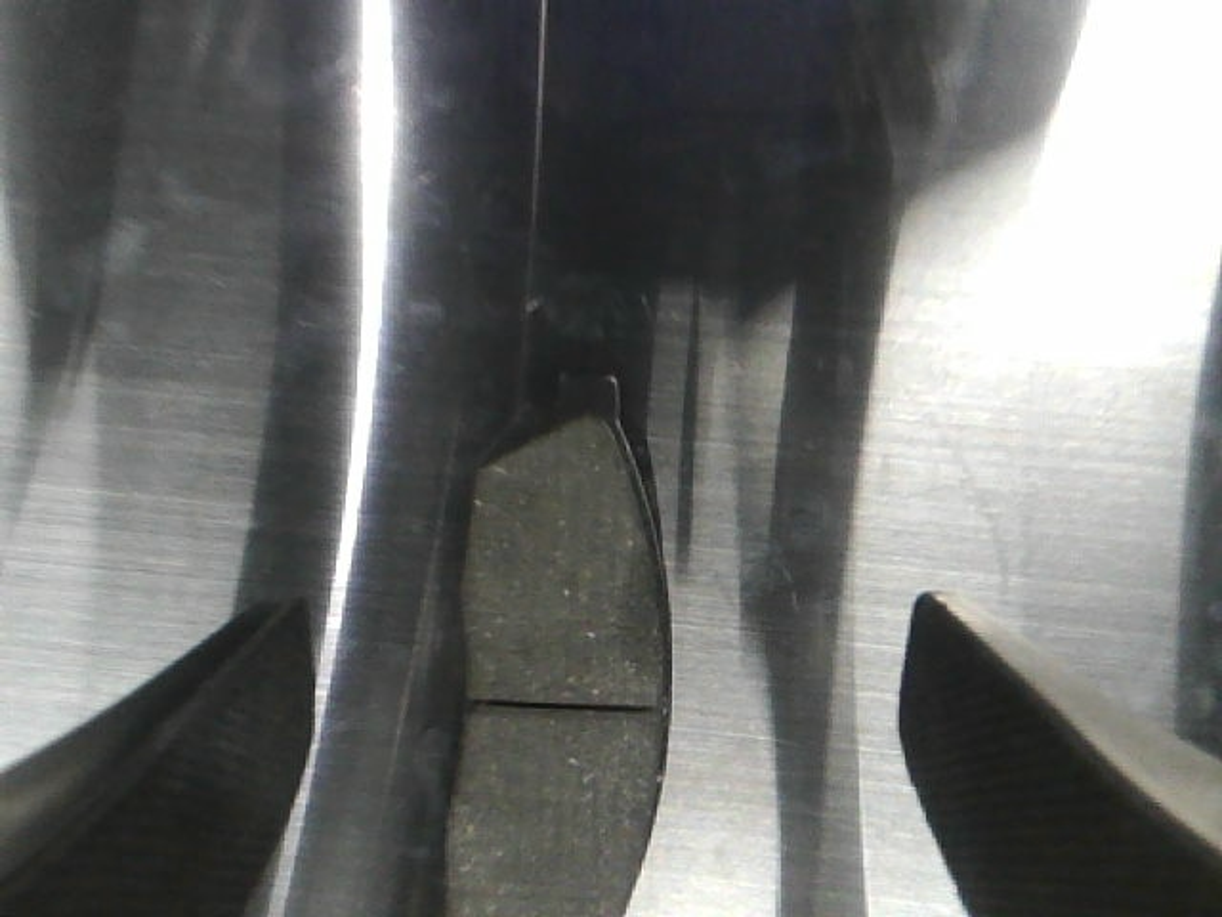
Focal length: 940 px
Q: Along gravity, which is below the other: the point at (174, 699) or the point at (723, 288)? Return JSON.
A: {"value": "point at (723, 288)"}
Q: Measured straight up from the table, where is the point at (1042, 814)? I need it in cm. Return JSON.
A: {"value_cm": 8.5}
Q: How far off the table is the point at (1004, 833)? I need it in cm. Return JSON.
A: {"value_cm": 7.9}
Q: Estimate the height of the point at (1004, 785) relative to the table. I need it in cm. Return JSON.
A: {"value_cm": 7.8}
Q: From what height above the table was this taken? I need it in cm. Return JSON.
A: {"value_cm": 17.4}
